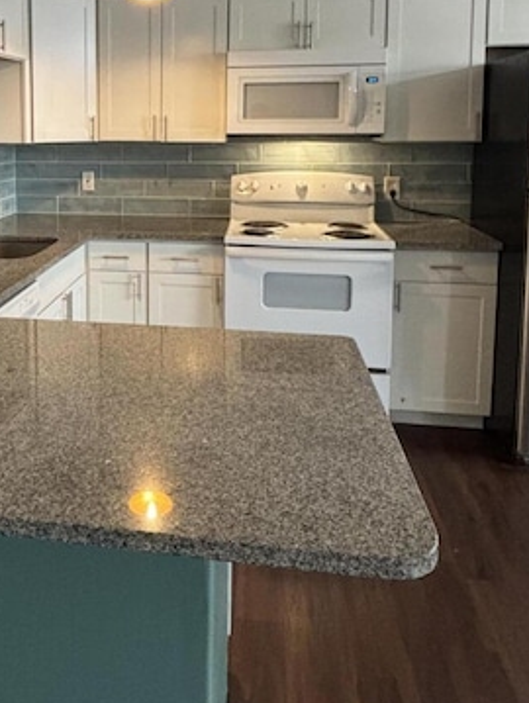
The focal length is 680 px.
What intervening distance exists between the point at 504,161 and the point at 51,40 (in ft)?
7.20

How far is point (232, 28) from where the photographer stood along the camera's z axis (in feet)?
10.4

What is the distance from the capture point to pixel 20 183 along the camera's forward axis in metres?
3.71

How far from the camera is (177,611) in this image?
131 centimetres

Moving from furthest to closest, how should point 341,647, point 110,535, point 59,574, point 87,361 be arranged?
point 341,647 > point 87,361 > point 59,574 > point 110,535

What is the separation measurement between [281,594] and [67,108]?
231cm

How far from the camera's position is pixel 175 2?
10.3 feet

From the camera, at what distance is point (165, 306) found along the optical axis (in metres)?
3.45

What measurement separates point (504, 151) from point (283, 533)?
2714mm

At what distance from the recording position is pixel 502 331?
11.3 ft

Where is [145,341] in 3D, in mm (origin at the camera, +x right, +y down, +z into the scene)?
(-301, -36, 1708)

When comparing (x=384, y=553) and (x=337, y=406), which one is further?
(x=337, y=406)

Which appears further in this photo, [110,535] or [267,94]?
[267,94]

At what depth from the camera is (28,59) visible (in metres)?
2.89

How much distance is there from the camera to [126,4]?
3.15 metres

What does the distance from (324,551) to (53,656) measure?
2.13 feet

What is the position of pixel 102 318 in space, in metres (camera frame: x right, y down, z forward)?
(-0.84, -0.18, 3.45)

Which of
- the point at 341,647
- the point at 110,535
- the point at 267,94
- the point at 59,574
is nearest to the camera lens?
the point at 110,535

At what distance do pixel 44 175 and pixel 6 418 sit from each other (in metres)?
2.82

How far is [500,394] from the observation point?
351cm

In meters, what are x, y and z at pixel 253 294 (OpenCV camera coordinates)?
(-0.07, -0.30, 3.30)

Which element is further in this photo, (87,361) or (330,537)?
(87,361)

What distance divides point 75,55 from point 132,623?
9.05ft
